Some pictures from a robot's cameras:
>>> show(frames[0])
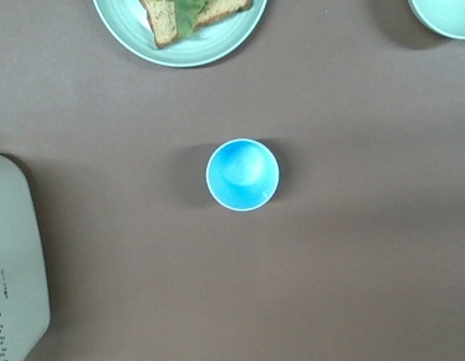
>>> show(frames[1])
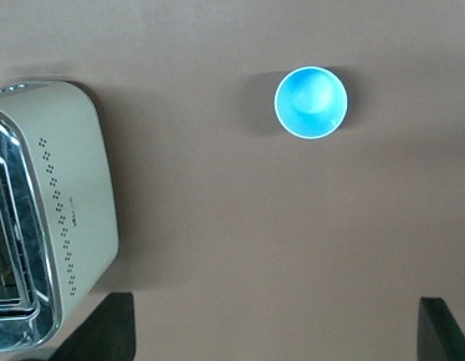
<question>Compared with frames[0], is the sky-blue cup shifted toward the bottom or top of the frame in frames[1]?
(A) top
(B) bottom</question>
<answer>(A) top</answer>
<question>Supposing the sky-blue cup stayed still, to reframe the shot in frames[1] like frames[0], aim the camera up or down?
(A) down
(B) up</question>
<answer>(B) up</answer>
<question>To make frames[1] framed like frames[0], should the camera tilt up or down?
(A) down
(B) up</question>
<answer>(B) up</answer>
